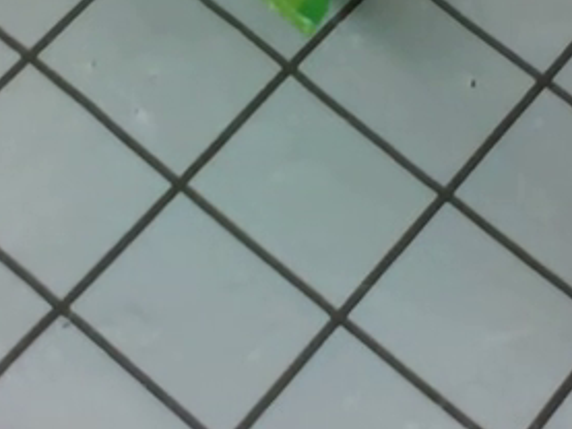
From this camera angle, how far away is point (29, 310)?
0.267 meters

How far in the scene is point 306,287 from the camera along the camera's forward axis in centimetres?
27.4

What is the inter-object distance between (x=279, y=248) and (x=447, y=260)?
0.122 ft

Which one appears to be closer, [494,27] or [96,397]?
[96,397]

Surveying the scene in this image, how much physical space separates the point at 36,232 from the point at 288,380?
6.4 centimetres

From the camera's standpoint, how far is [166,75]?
0.944 ft

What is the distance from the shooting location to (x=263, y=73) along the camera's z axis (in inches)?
11.40

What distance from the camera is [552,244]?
0.281 meters

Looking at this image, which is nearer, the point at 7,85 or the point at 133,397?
the point at 133,397

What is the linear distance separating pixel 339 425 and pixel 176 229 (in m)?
0.055

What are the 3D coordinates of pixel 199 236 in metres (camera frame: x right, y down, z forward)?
(-0.019, 0.005, 0.276)

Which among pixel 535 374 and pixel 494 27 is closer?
pixel 535 374

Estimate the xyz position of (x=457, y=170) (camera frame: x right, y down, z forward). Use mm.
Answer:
(39, -10, 286)

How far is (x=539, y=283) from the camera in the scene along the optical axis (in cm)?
27.8

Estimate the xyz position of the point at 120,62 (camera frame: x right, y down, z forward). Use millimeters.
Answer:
(-38, -35, 288)

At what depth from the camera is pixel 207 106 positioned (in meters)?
0.286

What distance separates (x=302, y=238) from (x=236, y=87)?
0.129ft

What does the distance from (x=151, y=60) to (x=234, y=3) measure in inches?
0.97

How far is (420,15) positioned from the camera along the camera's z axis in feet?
0.977

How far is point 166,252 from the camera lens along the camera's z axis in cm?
27.4

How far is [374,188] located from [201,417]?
0.212 ft
